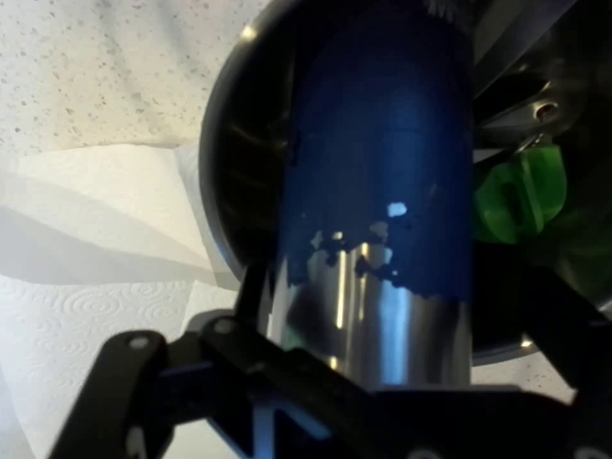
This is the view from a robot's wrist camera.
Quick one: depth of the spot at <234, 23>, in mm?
~238 mm
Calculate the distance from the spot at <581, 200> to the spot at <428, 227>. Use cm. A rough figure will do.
~10 cm
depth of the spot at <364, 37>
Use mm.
~163 mm
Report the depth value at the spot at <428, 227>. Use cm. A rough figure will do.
~15 cm
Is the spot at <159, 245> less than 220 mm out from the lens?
no
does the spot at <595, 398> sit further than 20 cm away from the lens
no
